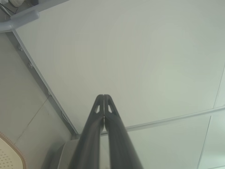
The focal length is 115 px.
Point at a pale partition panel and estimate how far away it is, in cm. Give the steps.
Pixel: (131, 58)
Opposite edges: (37, 66), (224, 66)
Apparent span = 224 - 37 = 187 px
True span ≈ 109.0 cm
Distance from the camera = focal length * true span / apparent span = 115 * 109.0 / 187 = 67.0 cm
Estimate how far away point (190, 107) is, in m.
0.793
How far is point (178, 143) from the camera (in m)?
1.008
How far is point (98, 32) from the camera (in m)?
0.574
